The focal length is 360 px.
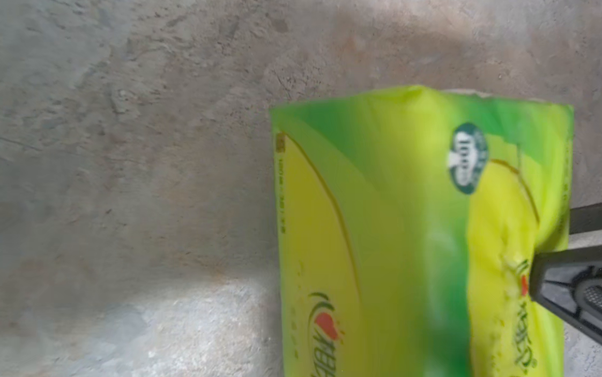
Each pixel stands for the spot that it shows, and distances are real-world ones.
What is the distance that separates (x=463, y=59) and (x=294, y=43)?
0.270 ft

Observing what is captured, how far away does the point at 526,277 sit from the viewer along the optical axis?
0.374 feet

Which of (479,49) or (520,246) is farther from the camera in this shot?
(479,49)

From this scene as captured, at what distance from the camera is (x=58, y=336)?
131mm

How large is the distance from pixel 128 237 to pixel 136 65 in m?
0.054

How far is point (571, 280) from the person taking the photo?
11.7 cm

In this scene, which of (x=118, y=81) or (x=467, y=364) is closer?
(x=467, y=364)

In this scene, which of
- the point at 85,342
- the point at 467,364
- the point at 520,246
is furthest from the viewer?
the point at 85,342

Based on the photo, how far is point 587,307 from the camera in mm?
117

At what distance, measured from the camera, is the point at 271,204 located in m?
0.145

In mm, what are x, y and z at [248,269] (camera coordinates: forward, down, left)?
(145, 30, 19)

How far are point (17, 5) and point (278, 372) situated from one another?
0.147 meters

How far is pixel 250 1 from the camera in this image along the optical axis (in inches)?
5.32

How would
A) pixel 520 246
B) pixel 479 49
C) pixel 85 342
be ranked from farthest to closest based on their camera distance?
pixel 479 49 → pixel 85 342 → pixel 520 246

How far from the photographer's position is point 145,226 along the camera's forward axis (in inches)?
5.30

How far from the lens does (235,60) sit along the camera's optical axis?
5.36 inches

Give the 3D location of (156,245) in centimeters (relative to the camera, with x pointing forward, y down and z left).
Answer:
(13.6, 1.9, 5.0)

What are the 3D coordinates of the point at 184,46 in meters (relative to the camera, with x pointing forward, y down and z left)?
(0.131, -0.046, 0.039)

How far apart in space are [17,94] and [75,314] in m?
0.067

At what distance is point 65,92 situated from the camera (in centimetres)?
12.4

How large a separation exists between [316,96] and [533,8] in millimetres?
127

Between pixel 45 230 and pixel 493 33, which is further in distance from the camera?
pixel 493 33

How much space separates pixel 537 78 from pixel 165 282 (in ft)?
0.651
